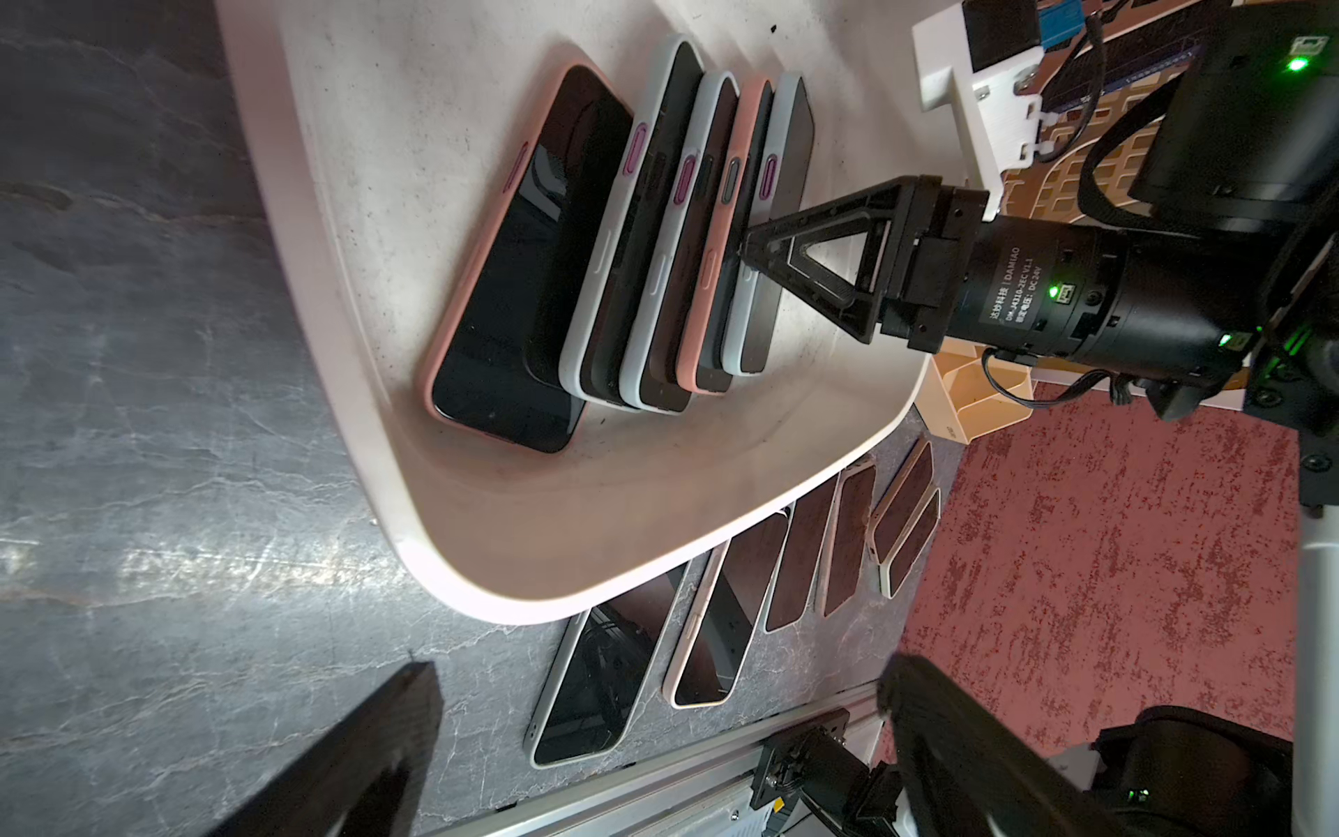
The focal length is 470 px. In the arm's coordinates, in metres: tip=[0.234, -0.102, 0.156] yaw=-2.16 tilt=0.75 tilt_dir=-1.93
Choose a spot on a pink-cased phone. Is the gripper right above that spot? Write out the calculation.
Pink-cased phone: pixel (750, 91)
Going straight down, the gripper lands at: (435, 462)
Gap right in the picture ≈ 0.165 m
Gap up in the picture ≈ 0.150 m
Picture right, in the arm's axes = (cos(yaw), sin(yaw)) = (cos(-2.16), sin(-2.16)) = (-0.556, -0.831)
Picture up, in the arm's axes = (-sin(yaw), cos(yaw)) = (0.831, -0.556)
Move = gap right · picture right + gap up · picture up = 0.165 · (-0.556, -0.831) + 0.150 · (0.831, -0.556) = (0.033, -0.221) m
Target = tip + move = (0.234, -0.102) + (0.033, -0.221) = (0.267, -0.323) m
Length of the move = √(0.033² + (-0.221)²) = 0.223 m
Lined up (within 0.02 m)? 0.223 ≥ 0.02, so no
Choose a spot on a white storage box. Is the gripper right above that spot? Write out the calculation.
White storage box: pixel (383, 94)
Going straight down, the gripper lands at: (435, 462)
Gap right in the picture ≈ 0.001 m
Gap up in the picture ≈ 0.126 m
Picture right, in the arm's axes = (cos(yaw), sin(yaw)) = (cos(-2.16), sin(-2.16)) = (-0.556, -0.831)
Picture up, in the arm's axes = (-sin(yaw), cos(yaw)) = (0.831, -0.556)
Move = gap right · picture right + gap up · picture up = 0.001 · (-0.556, -0.831) + 0.126 · (0.831, -0.556) = (0.104, -0.071) m
Target = tip + move = (0.234, -0.102) + (0.104, -0.071) = (0.338, -0.173) m
Length of the move = √(0.104² + (-0.071)²) = 0.126 m
Lined up (within 0.02 m)? 0.126 ≥ 0.02, so no
